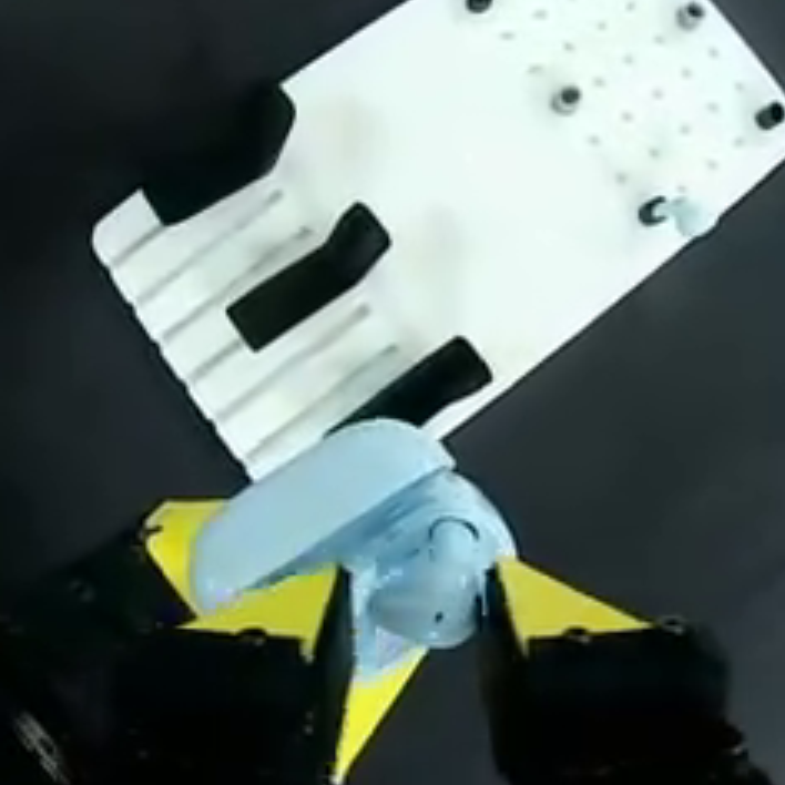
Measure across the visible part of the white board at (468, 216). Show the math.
Real span ≈ 15.8 cm
Endpoints: (349, 41), (557, 346)
Span in pixels = sqrt((557 - 349)^2 + (346 - 41)^2) = 369 px
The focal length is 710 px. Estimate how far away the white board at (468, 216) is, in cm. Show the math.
Distance = focal length * real span / span in pixels = 710 * 15.8 / 369 = 30.4 cm
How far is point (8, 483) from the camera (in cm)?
27.2
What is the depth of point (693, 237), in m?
0.29
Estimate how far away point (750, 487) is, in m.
0.29
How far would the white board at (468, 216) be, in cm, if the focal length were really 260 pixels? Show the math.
Distance = focal length * real span / span in pixels = 260 * 15.8 / 369 = 11.1 cm
